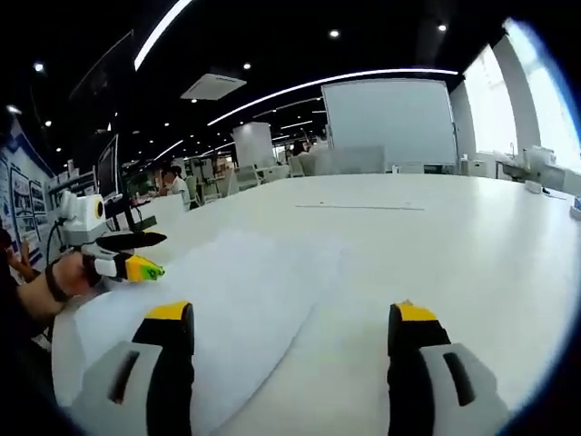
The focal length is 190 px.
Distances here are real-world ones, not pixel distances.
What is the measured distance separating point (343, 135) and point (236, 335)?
4.081ft

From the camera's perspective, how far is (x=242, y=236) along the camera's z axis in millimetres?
319

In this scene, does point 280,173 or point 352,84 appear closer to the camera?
point 352,84

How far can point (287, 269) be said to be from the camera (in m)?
0.206

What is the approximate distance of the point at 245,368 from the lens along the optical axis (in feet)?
0.300

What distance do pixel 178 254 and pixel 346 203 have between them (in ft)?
1.213

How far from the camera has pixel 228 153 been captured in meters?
5.158

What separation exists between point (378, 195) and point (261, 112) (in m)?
5.578

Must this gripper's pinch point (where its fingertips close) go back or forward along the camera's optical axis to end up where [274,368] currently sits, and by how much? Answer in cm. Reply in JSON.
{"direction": "back", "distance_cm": 3.5}

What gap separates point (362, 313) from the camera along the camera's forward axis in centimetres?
12.8

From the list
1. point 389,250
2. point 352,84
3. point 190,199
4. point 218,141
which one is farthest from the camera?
point 218,141

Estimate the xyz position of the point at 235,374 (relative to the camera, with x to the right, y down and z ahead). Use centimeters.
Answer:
(-3.4, 9.6, 8.6)

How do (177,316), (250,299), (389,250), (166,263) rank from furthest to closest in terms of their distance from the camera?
(166,263) > (389,250) > (250,299) > (177,316)

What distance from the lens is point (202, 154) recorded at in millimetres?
5023

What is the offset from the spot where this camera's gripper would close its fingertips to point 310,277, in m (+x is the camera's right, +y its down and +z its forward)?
(0.008, 0.002, 0.058)

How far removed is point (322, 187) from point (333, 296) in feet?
1.820

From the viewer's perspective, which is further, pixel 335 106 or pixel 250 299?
pixel 335 106

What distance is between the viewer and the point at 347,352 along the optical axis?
0.098 metres

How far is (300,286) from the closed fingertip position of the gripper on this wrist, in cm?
4.6

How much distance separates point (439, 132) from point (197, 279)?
140.6cm

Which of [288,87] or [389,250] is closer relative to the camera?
[389,250]

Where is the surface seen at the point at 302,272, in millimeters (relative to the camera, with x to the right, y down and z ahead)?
(12, 55, 198)

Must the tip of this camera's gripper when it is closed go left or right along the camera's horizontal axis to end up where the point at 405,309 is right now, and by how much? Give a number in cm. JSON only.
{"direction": "right", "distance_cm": 5.1}

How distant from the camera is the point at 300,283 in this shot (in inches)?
7.00

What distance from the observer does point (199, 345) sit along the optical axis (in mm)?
108

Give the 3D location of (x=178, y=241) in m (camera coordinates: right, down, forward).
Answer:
(-0.241, 0.044, 0.357)

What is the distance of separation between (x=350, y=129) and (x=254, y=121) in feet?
16.357
